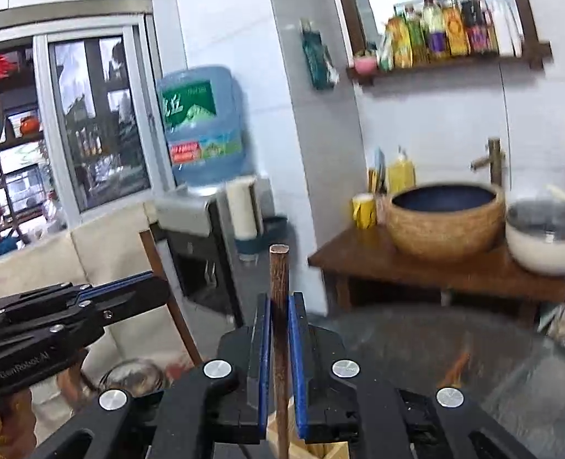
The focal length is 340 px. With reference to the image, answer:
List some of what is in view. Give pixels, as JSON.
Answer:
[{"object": "round glass table", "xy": [526, 383]}, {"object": "water dispenser", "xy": [203, 134]}]

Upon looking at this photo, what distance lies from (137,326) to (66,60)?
1.023 metres

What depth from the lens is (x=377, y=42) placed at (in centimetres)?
112.7

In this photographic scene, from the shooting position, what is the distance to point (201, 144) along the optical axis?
3.319 ft

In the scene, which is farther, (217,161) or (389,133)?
(389,133)

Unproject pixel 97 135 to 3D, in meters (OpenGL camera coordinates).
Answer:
(-0.671, 0.334, -1.073)

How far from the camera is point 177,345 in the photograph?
1306 mm

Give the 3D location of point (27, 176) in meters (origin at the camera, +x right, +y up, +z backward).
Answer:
(-0.902, 0.176, -0.948)

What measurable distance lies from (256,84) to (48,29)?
2.566 ft

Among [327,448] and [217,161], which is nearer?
[327,448]

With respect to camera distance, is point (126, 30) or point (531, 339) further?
point (126, 30)

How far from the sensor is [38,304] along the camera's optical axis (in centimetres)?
15.6

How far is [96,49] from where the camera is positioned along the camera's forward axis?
3.266ft

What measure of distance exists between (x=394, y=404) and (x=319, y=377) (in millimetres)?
21

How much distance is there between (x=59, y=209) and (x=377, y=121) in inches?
48.44

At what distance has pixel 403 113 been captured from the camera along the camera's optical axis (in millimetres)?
1168

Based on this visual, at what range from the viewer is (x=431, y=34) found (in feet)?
2.960

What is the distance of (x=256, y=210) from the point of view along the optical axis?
1.000m
